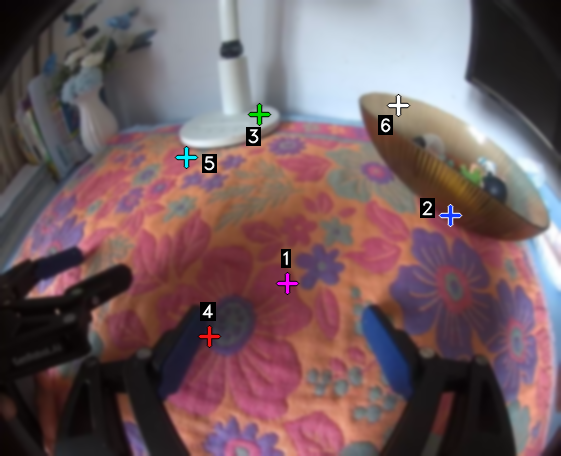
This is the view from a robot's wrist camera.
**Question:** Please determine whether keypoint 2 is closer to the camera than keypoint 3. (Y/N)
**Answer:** Y

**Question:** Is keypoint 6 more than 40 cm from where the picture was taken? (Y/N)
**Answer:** N

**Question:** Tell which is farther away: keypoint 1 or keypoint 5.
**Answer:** It's keypoint 5.

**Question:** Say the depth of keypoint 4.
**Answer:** 11.3 cm or so.

